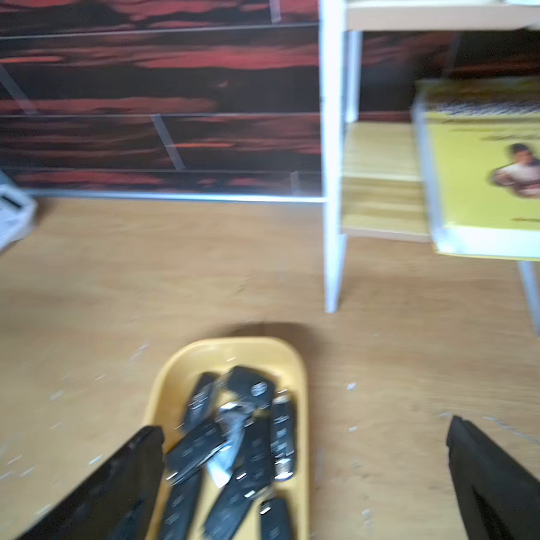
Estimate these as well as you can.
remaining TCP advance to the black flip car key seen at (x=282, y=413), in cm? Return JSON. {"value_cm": 18.1}
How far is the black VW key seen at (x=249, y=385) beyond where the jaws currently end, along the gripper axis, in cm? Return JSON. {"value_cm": 21.2}
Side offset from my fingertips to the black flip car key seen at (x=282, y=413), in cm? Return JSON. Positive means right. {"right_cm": -2.1}
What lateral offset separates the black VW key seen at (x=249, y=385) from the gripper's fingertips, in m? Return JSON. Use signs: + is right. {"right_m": -0.063}
